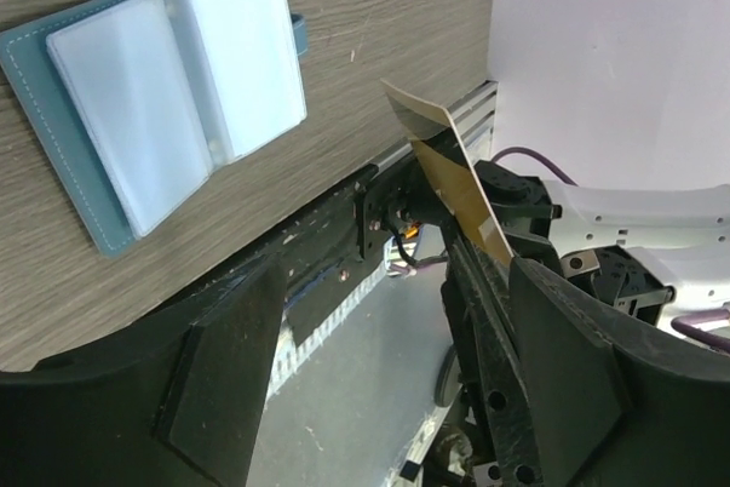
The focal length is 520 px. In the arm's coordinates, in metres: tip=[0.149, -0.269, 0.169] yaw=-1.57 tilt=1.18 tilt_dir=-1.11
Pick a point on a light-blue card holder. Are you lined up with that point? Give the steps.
Light-blue card holder: pixel (21, 47)
Going straight down, the gripper lands at: (40, 172)
Error right in the image ≈ 0.001 m
Error up in the image ≈ 0.049 m
Image right, in the arm's axes = (cos(yaw), sin(yaw)) = (cos(-1.57), sin(-1.57)) = (0.001, -1.000)
Image up, in the arm's axes = (-sin(yaw), cos(yaw)) = (1.000, 0.001)
Move = error right × image right + error up × image up = 0.001 × (0.001, -1.000) + 0.049 × (1.000, 0.001) = (0.049, -0.001) m
Goal = tip + move = (0.149, -0.269) + (0.049, -0.001) = (0.198, -0.270) m
Distance to move = √(0.049² + (-0.001)²) = 0.049 m
Lined up (within 0.02 m)? 0.049 ≥ 0.02, so no
